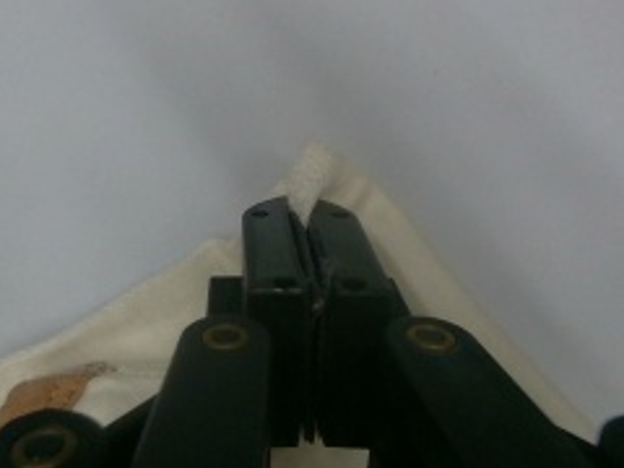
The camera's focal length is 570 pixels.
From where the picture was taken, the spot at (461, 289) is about 11 centimeters away.
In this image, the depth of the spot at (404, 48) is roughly 13 centimeters.
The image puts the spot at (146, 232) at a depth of 11 centimeters.
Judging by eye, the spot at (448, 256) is 12 centimeters from the camera.
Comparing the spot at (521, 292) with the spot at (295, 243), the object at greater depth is the spot at (521, 292).
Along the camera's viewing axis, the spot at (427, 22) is 14 centimeters out.
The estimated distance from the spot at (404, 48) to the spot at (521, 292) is 6 centimeters.
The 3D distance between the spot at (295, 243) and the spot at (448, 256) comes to 4 centimeters.
